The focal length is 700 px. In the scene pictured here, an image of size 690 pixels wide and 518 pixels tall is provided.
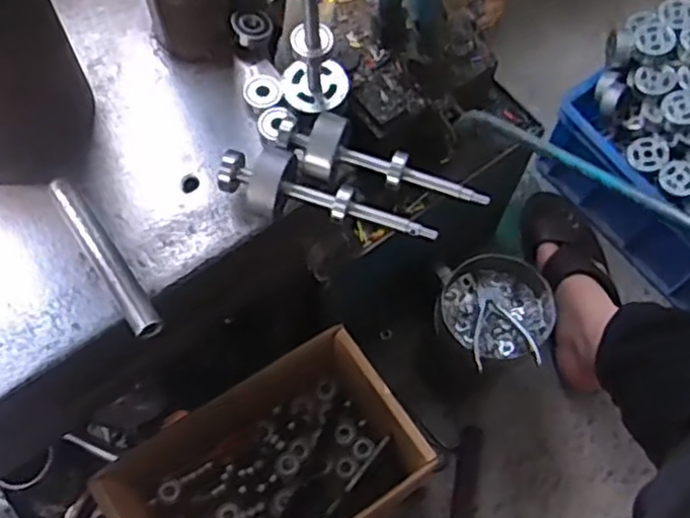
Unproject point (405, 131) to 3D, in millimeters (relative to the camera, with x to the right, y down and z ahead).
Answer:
(62, -127, 724)

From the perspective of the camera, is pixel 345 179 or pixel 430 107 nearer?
pixel 345 179

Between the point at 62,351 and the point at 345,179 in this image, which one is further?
the point at 345,179

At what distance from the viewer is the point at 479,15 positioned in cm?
116.2

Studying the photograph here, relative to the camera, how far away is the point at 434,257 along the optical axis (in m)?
0.914

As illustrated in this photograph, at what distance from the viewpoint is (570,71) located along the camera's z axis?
1.148 m

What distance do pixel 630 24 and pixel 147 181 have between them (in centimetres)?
75.1

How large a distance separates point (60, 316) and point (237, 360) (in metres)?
0.392

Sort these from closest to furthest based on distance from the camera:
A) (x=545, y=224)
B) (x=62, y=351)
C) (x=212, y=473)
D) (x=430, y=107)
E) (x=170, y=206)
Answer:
(x=62, y=351) < (x=170, y=206) < (x=430, y=107) < (x=212, y=473) < (x=545, y=224)

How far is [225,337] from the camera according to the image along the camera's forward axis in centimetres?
88.3

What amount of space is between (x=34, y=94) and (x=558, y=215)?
2.514 ft

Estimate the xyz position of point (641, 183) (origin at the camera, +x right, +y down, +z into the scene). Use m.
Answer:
(0.400, -0.099, 0.952)

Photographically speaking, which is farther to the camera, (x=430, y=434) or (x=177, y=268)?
(x=430, y=434)

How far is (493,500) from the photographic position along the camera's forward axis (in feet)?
2.940

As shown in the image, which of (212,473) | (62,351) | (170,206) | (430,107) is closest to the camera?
(62,351)

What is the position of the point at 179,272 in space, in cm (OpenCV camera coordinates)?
(-12.4, 1.1, 52.7)

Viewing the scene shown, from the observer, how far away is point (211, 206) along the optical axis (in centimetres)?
55.3

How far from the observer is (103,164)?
0.564 m

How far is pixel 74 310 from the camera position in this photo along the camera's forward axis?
515 millimetres

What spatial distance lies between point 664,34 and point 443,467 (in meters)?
0.652

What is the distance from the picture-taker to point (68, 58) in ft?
1.806

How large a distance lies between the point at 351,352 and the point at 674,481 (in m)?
0.357

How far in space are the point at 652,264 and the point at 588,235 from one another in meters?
0.103
